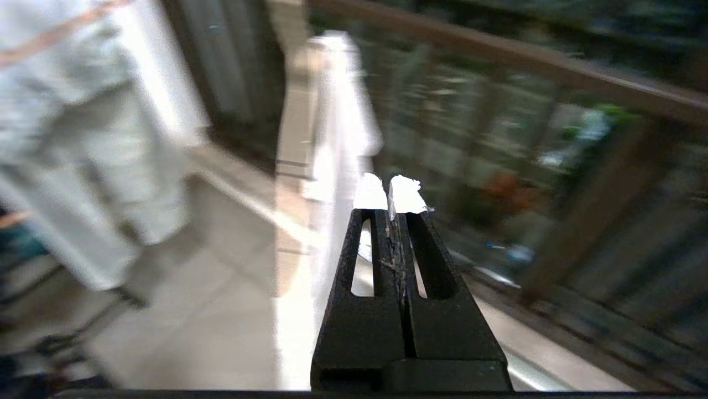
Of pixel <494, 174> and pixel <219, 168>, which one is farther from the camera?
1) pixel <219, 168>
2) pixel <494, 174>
1
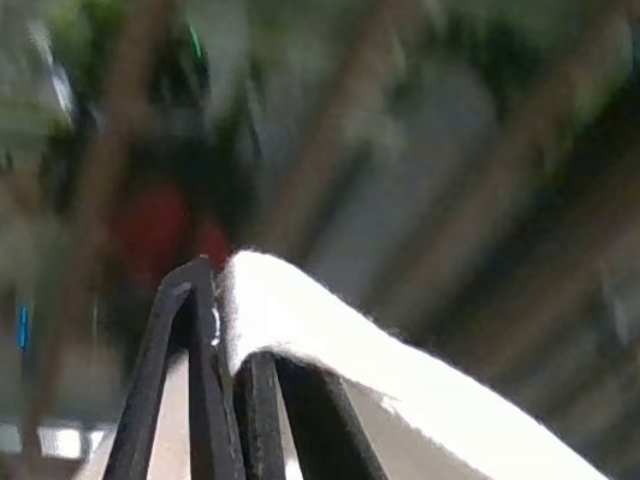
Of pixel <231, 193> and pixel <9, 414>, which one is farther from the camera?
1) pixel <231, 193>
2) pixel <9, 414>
2
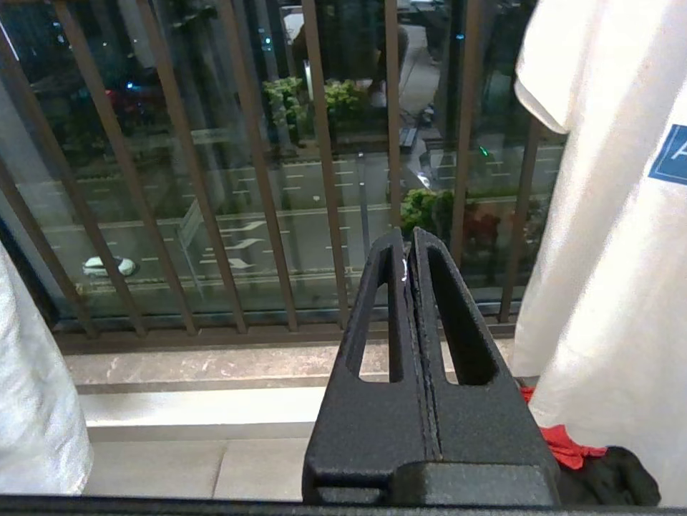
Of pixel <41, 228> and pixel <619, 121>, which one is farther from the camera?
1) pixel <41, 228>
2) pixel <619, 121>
1
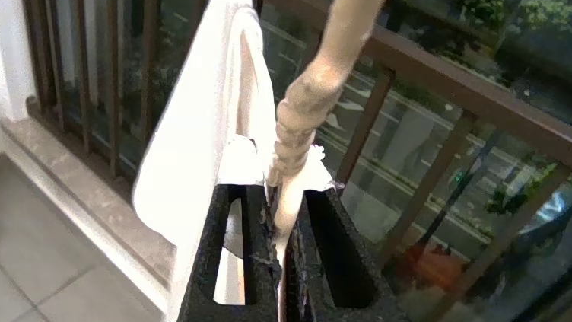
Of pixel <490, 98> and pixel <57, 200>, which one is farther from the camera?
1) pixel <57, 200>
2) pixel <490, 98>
1
